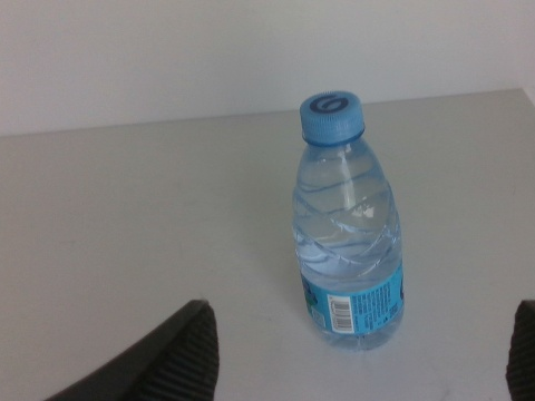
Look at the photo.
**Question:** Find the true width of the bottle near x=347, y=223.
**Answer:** 0.061 meters

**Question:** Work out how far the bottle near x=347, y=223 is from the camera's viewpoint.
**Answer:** 0.264 meters

